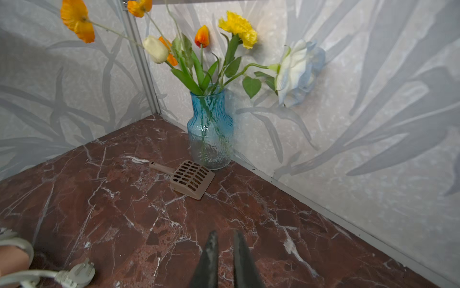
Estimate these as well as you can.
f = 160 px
- end effector approach distance the vase: 0.319m
- required lateral move for the vase: left
- fingertip distance (the slotted scoop): 0.322m
